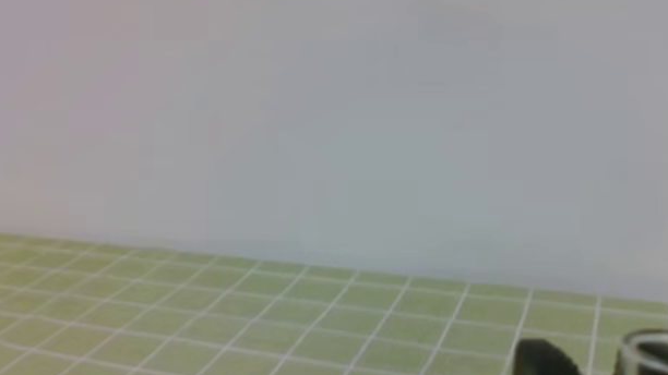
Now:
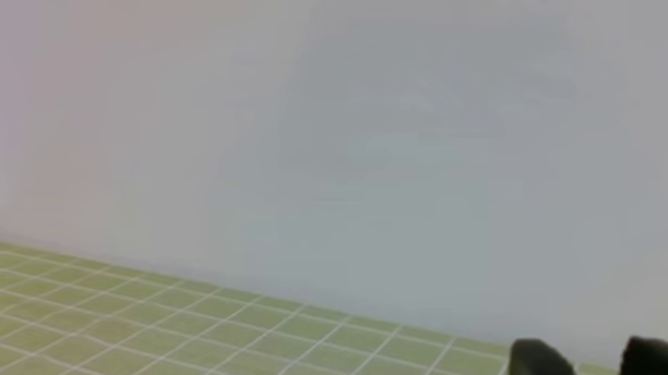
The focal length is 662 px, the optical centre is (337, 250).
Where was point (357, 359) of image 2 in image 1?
[317, 310]
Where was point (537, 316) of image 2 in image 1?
[490, 249]
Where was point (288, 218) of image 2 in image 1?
[236, 175]
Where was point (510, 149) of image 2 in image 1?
[448, 84]
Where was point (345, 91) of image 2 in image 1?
[276, 38]
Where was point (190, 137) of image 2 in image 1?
[125, 102]
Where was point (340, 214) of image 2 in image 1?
[286, 166]
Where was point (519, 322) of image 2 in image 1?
[473, 256]
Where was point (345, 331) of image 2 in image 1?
[304, 284]
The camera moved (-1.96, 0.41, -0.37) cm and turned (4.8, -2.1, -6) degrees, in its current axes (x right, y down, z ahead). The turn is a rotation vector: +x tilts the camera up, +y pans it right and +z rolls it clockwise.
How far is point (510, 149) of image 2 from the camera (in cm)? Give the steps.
Same point in image 1: (448, 84)
Lens distortion: small
Corrected for the turn = (448, 84) rotated by (-4.8, 2.1, 6) degrees = (485, 154)
Parallax in x = 485 − 510 = -25 px
Pixels from centre = 485 − 337 = 148 px
Depth = (focal length × move right − pixels from centre × move ahead) / parallax = (662 × (-1.96) − 148 × (-0.37)) / (-25) = (-1297.52 − (-54.76)) / (-25) = -1242.76 / (-25) = 49.7 cm
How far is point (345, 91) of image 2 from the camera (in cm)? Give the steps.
Same point in image 1: (276, 38)
Lens distortion: small
Corrected for the turn = (276, 38) rotated by (-4.8, 2.1, 6) degrees = (321, 94)
Parallax in x = 321 − 345 = -24 px
Pixels from centre = 321 − 337 = -16 px
Depth = (focal length × move right − pixels from centre × move ahead) / parallax = (662 × (-1.96) − (-16) × (-0.37)) / (-24) = (-1297.52 − 5.92) / (-24) = -1303.44 / (-24) = 54.3 cm
